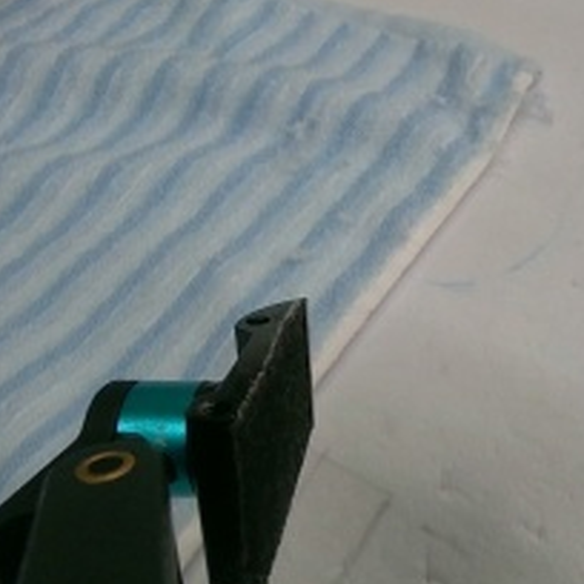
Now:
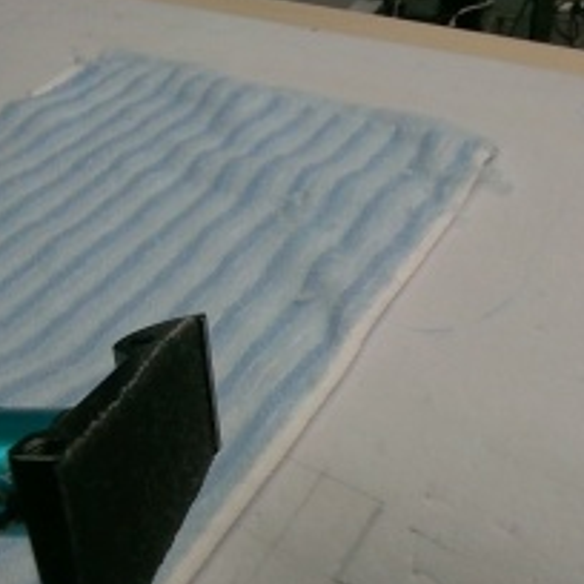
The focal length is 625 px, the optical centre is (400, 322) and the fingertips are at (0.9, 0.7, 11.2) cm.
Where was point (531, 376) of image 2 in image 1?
[565, 347]
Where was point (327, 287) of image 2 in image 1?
[331, 245]
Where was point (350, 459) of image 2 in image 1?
[354, 440]
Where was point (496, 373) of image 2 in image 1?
[526, 344]
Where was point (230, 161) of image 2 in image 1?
[217, 81]
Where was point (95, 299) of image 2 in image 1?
[55, 242]
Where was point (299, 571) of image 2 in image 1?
[294, 574]
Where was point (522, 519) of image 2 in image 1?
[551, 518]
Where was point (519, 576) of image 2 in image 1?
out of view
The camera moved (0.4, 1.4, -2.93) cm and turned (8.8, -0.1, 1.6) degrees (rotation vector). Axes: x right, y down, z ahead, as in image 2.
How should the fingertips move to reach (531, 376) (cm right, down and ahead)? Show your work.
In image 1: (565, 347)
Lens distortion: small
With the camera's turn undone = (565, 347) rotated by (-8.8, 0.1, -1.6) degrees = (571, 440)
Shift in y = 440 − 376 = 64 px
Pixels from centre = 440 − 322 = 118 px
Depth = (focal length × move down − pixels from centre × move ahead) / shift = (625 × 1.4 − 118 × (-2.93)) / 64 = (875 − (-345.74)) / 64 = 1220.74 / 64 = 19.1 cm
Right of the camera = (x − centre x) × depth / focal length = (531 − 400) × 19.1 / 625 = 4.0 cm
Down from the camera = (y − centre y) × depth / focal length = (376 − 322) × 19.1 / 625 = 1.7 cm
Offset = (right, down, depth) − fingertips = (4.0, 1.7, 19.1) − (0.9, 0.7, 11.2) = (3.1, 1.0, 7.9) cm
Between the fingers? no
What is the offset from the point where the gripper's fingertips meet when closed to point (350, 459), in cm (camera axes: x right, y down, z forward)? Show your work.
In image 1: (354, 440)
Lens distortion: small
With the camera's turn undone = (354, 440) rotated by (-8.8, 0.1, -1.6) degrees = (358, 544)
Shift in y = 544 − 459 = 85 px
Pixels from centre = 544 − 322 = 222 px
Depth = (focal length × move down − pixels from centre × move ahead) / shift = (625 × 1.4 − 222 × (-2.93)) / 85 = (875 − (-650.46)) / 85 = 1525.46 / 85 = 17.9 cm
Right of the camera = (x − centre x) × depth / focal length = (350 − 400) × 17.9 / 625 = -1.4 cm
Down from the camera = (y − centre y) × depth / focal length = (459 − 322) × 17.9 / 625 = 3.9 cm
Offset = (right, down, depth) − fingertips = (-1.4, 3.9, 17.9) − (0.9, 0.7, 11.2) = (-2.3, 3.2, 6.7) cm
Between the fingers? no
